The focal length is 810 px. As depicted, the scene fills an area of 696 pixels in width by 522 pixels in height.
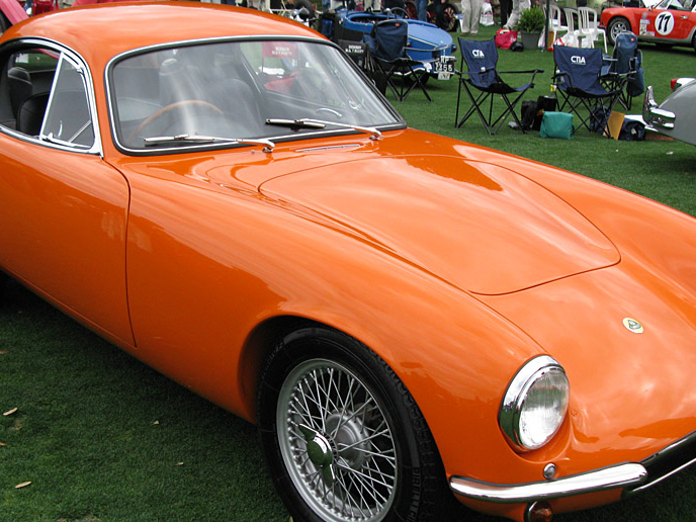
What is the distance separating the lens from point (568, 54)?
10327 millimetres

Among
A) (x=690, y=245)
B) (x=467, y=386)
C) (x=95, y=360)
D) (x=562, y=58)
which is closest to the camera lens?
(x=467, y=386)

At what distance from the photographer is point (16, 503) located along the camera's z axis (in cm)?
282

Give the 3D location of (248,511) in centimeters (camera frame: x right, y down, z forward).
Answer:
(-35, 89, 283)

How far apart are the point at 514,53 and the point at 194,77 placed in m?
15.6

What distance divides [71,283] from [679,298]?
7.89 feet

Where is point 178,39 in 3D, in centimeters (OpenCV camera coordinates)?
(-75, -97, 360)

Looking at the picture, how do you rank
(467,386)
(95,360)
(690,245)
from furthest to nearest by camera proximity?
(95,360), (690,245), (467,386)

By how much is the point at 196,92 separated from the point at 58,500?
1.74 metres

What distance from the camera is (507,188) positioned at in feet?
11.0

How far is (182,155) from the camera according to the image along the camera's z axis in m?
3.30

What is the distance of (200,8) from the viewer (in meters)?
4.03

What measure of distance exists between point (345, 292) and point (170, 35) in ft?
5.96

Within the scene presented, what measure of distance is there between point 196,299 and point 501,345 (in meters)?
1.13

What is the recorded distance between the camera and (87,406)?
3.48 meters

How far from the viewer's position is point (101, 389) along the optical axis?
3.63 m

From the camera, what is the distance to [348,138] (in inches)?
145

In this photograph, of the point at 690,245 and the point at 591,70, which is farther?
the point at 591,70

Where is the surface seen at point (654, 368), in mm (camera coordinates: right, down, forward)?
(951, 335, 2501)

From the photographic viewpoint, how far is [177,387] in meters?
3.68

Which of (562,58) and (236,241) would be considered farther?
(562,58)

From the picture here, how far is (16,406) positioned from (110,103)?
1357 mm

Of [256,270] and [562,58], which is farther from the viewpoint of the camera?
[562,58]
